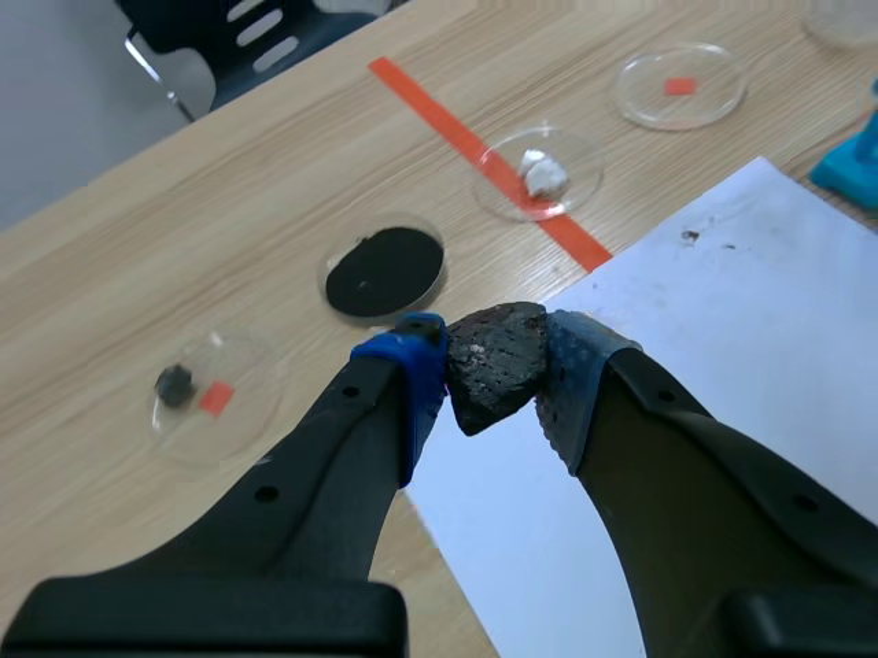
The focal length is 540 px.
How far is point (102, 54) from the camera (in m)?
0.924
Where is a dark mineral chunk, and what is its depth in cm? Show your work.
Position in the image: (495, 370)
Opposite edges: (495, 308), (497, 421)
Size in pixels = sqrt((497 - 495)^2 + (421 - 308)^2) = 113 px
True size ≈ 2.6 cm
Distance from the camera = focal length * true size / size in pixels = 540 * 2.6 / 113 = 12.4 cm
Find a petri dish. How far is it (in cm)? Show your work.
Position in the image: (683, 85)
Opposite edges: (616, 87), (746, 87)
Size in pixels = 746 - 616 = 130 px
True size ≈ 9.0 cm
Distance from the camera = focal length * true size / size in pixels = 540 * 9.0 / 130 = 37.4 cm
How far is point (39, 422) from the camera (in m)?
0.369
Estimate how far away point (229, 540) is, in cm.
6.4
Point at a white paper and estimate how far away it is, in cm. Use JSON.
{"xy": [757, 309], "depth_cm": 29.6}
